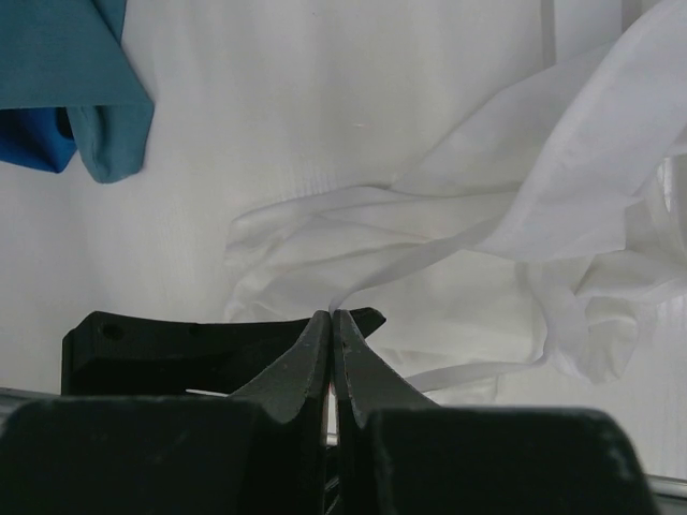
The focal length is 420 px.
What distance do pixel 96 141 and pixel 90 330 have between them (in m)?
0.265

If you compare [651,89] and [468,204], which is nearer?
[651,89]

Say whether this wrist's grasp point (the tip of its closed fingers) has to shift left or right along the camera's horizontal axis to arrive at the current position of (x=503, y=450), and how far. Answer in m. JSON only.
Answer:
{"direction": "right", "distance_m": 0.016}

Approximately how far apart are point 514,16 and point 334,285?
19.8 cm

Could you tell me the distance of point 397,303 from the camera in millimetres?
289

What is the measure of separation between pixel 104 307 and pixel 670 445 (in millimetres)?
479

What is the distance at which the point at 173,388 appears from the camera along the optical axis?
17.6 centimetres

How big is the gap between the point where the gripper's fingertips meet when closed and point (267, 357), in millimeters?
51

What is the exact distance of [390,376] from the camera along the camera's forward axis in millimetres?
90

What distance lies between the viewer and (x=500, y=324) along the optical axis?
0.268 meters

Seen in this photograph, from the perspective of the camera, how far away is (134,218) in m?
0.382

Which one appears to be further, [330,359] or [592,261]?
[592,261]

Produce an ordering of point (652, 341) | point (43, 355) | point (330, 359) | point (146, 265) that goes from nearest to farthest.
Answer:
point (330, 359) → point (652, 341) → point (146, 265) → point (43, 355)

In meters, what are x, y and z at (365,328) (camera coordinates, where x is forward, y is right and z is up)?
(0.192, 0.010, -0.031)

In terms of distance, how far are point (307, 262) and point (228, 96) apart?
13.9cm

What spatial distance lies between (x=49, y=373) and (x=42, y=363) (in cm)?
1.6

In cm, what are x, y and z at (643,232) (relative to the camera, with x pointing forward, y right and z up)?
(22.9, 16.5, 1.6)

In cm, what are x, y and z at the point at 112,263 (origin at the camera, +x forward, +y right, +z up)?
(40.8, -22.6, -0.2)

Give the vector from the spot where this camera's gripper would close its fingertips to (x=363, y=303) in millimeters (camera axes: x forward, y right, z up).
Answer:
(150, 18, -10)

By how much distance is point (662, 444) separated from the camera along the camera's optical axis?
0.248 metres

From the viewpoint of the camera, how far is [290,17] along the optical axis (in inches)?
11.12

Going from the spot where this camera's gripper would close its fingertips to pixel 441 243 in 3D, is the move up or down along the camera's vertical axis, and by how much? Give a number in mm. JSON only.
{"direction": "up", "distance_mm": 32}

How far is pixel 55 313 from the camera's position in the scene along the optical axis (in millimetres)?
465

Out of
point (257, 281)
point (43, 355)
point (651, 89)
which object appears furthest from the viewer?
point (43, 355)

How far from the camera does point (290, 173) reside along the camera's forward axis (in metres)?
0.308

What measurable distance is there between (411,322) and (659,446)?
163 millimetres

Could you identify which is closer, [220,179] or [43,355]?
[220,179]
